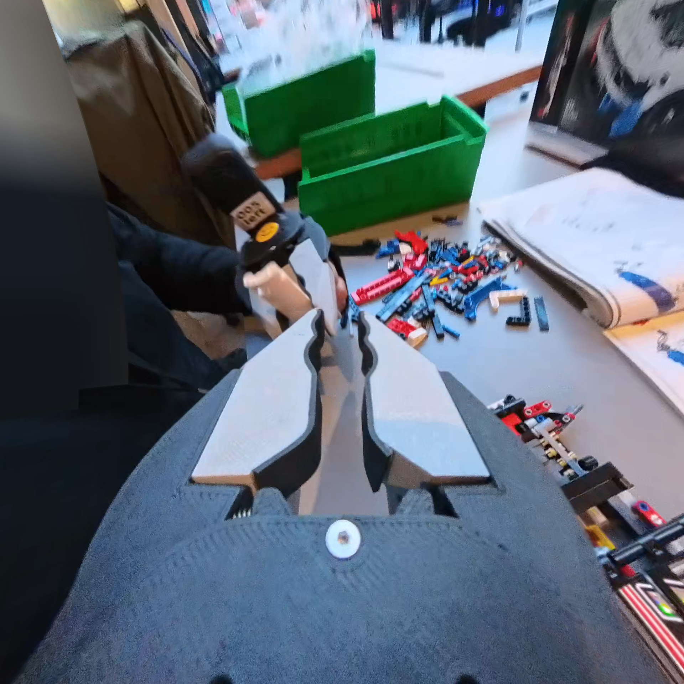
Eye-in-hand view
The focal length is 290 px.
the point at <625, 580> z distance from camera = 14.1cm
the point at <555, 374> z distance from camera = 27.6cm
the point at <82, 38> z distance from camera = 73.4cm
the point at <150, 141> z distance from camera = 85.6cm
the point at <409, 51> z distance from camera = 98.2cm
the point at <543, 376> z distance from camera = 27.8cm
